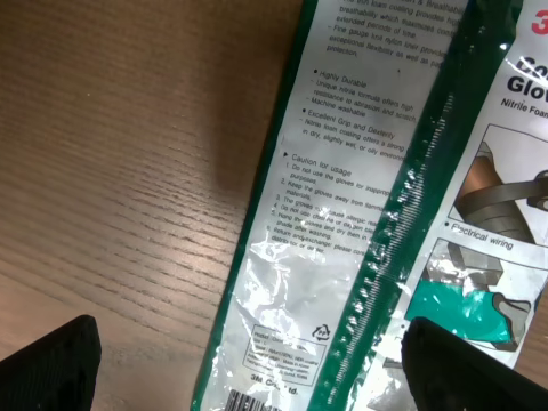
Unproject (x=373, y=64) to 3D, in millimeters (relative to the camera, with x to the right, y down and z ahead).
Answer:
(37, -52, 140)

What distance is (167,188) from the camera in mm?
166

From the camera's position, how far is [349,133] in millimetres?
146

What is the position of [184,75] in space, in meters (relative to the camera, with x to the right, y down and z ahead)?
(-0.038, -0.055, 0.154)

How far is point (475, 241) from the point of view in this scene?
153 millimetres

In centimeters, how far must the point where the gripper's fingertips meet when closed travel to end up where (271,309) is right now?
7.3

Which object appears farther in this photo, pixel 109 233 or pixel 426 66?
pixel 109 233

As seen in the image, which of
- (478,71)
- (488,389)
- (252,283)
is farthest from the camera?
(252,283)

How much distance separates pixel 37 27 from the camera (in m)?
0.151

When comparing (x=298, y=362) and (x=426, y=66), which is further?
(x=298, y=362)

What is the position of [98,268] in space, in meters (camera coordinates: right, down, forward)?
(-0.086, 0.031, 0.175)

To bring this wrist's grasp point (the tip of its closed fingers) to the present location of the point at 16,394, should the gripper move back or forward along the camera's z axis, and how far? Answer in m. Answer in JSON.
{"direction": "back", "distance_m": 0.031}

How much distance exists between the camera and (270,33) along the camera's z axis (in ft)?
0.492

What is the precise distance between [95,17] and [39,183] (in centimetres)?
7.9

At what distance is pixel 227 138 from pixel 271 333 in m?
0.090

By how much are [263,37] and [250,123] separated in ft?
0.115

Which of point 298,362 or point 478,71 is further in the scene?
point 298,362

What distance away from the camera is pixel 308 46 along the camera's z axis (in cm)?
14.1

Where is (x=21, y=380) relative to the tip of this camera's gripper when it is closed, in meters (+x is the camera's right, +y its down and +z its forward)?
(-0.039, -0.001, -0.030)

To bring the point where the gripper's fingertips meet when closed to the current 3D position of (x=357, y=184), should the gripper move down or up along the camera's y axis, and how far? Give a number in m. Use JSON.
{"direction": "up", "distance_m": 0.042}

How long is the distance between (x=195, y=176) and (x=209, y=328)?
2.97 inches

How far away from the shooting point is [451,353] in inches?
2.96

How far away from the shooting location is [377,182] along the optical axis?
5.91 inches

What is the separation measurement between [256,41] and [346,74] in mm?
40

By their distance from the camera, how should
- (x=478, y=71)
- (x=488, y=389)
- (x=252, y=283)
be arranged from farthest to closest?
1. (x=252, y=283)
2. (x=478, y=71)
3. (x=488, y=389)

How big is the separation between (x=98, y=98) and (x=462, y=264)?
16.9cm

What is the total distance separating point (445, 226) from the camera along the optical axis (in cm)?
15.3
